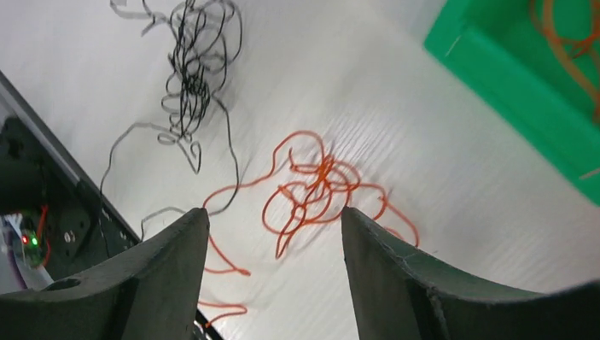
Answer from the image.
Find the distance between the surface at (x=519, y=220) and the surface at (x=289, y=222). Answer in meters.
Approx. 0.148 m.
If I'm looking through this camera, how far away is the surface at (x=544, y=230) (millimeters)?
Approx. 217 mm.
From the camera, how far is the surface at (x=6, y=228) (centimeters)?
Approx. 43.2 cm.
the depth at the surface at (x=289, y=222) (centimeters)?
Approx. 28.1 cm.
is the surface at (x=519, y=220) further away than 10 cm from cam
Yes.
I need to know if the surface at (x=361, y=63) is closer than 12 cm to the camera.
No.
